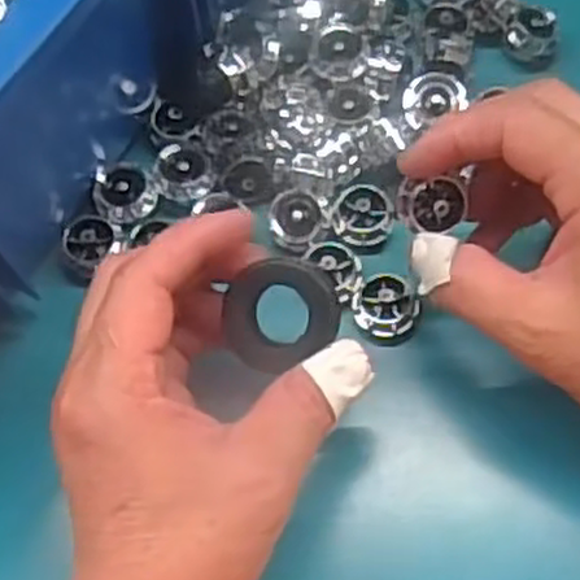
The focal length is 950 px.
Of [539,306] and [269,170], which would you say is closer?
[539,306]

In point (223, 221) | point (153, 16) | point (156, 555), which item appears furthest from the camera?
point (153, 16)

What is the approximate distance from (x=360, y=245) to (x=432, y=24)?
11.3 centimetres

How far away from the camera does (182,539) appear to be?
272 mm

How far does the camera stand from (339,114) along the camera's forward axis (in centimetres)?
39.9

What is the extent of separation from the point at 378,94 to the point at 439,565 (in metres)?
0.196

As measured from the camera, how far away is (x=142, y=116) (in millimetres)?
409

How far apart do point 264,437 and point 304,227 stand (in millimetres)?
115

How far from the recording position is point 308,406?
295mm

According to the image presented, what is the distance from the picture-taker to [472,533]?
12.87 inches

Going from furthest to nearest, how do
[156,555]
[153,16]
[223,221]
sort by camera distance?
[153,16] > [223,221] > [156,555]

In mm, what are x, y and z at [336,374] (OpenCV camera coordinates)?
(15, 27, 304)

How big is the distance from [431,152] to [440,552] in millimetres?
138

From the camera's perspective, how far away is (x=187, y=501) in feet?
0.895

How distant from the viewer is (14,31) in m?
0.305

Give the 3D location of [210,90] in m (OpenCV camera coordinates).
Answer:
(-0.032, -0.081, 0.402)

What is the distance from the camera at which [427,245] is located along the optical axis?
0.324m

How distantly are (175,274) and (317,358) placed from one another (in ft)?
0.168

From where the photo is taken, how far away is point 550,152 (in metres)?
0.289

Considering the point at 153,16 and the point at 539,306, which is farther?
the point at 153,16

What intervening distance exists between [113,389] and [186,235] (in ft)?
0.178

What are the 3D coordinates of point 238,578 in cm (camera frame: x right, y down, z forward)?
(-1.6, 8.5, 27.9)

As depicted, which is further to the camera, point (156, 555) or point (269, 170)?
point (269, 170)
